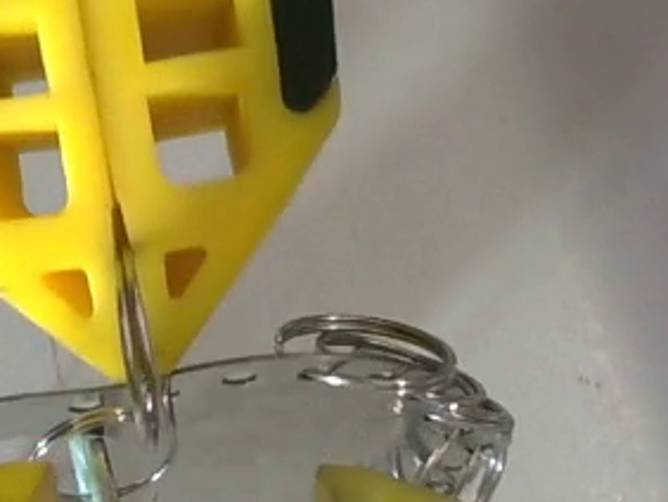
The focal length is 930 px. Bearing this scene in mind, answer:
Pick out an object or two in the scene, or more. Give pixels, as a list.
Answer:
- thin silver metal ring [131, 304]

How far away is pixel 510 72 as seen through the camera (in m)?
0.35

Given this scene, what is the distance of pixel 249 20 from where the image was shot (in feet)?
0.31

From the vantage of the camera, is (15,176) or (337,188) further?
(337,188)

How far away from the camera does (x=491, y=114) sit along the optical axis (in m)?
0.34

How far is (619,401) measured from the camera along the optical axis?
11.92 inches

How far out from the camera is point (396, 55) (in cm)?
34.3

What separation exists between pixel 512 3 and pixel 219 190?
0.29 m

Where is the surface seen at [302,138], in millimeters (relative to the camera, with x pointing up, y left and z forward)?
(12, 4, 100)

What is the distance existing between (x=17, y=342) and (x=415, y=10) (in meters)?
0.19

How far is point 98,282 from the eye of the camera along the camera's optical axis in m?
0.10

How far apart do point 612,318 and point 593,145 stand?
0.209 ft

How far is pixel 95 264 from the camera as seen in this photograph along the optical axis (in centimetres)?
9.9

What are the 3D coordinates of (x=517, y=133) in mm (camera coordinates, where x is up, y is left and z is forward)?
(42, -63, 338)

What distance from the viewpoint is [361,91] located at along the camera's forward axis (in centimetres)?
33.4

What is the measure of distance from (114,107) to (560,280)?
242 mm

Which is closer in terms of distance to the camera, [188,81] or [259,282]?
[188,81]
